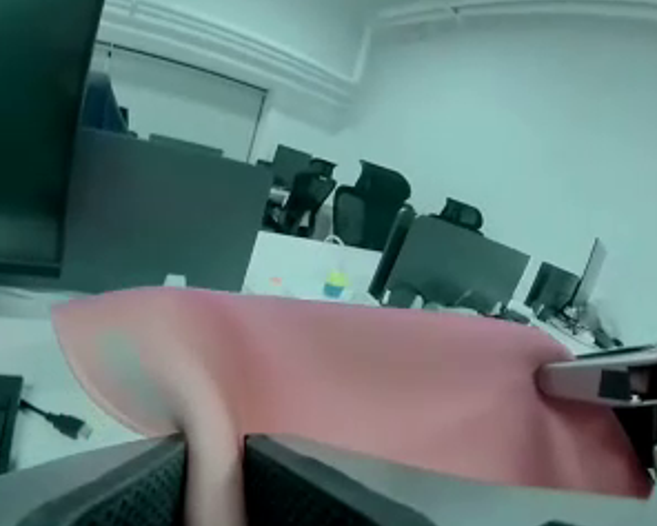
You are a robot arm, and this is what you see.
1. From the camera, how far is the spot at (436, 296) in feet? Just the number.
3.2
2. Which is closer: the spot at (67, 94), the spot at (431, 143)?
spot at (67, 94)
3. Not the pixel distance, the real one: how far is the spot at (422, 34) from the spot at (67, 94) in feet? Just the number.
13.1
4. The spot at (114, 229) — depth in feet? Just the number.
1.3
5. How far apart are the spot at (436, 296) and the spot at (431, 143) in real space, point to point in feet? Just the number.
8.8
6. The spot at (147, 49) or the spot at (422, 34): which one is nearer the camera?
spot at (147, 49)
